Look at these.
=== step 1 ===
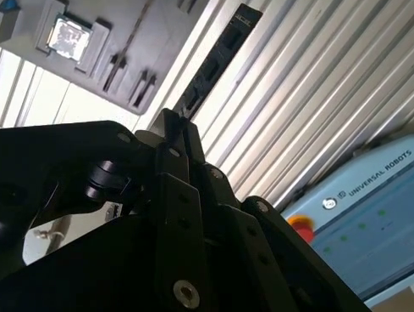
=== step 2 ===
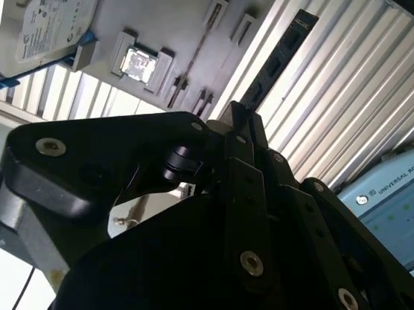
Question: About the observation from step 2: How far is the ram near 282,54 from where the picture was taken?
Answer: Around 5.5 inches.

